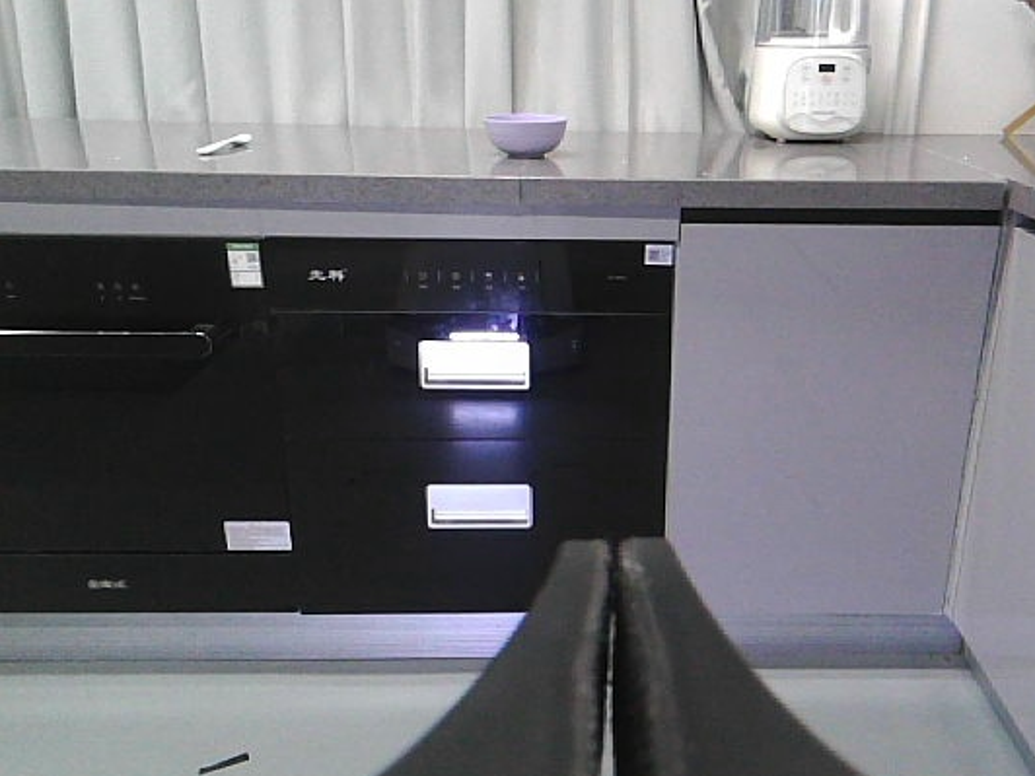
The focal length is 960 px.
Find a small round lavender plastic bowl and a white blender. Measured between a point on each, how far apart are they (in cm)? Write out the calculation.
Small round lavender plastic bowl: pixel (522, 133), depth ≈ 147.3 cm
White blender: pixel (810, 55), depth ≈ 169.4 cm
Difference in the image plane ≈ 51.7 cm
Depth difference = 169.4 - 147.3 = 22.1 cm
Distance = sqrt(difference in the image plane^2 + depth difference^2) = sqrt(51.7^2 + 22.1^2) = 56.2 cm
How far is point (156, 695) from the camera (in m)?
1.553
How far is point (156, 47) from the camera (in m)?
1.869
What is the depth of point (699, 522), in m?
1.540
